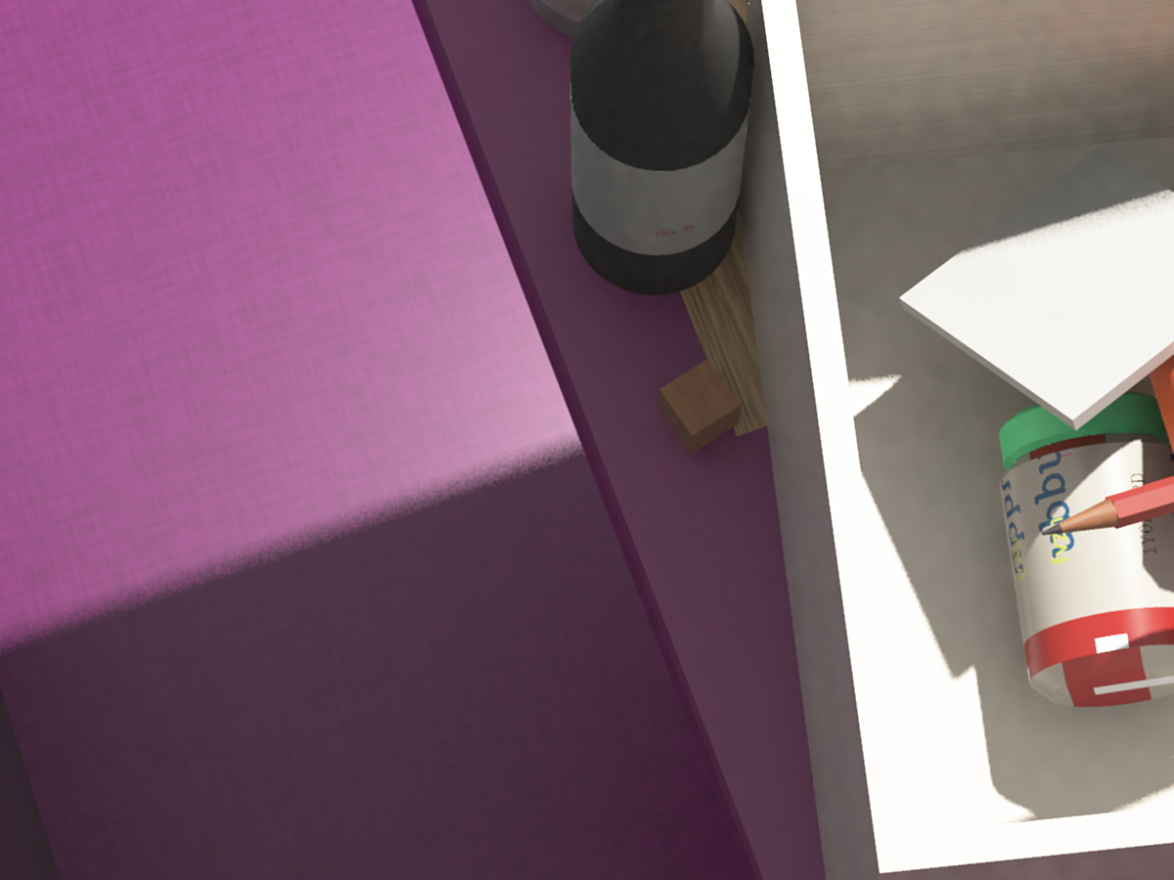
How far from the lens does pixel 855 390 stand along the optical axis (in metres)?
1.171

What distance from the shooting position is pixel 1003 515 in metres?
1.157

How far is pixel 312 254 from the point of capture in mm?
1994

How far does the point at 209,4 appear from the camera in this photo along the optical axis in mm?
2047

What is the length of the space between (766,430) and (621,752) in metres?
0.751

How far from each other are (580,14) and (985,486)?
0.228m

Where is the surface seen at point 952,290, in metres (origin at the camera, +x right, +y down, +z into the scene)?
(0.125, -0.051, 1.120)

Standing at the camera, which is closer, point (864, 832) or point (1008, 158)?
point (864, 832)

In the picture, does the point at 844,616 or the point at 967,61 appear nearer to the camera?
the point at 844,616

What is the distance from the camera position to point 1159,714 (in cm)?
113.4

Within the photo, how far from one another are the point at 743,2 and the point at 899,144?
8.9 centimetres

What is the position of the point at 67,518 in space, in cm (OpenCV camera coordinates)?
(-30.9, 4.7, 194.1)

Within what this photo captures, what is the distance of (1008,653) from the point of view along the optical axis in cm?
114.1

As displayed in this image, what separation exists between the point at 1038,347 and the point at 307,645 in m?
0.899

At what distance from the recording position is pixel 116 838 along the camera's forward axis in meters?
1.881

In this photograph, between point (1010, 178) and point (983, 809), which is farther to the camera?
point (1010, 178)

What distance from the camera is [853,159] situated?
3.908 ft
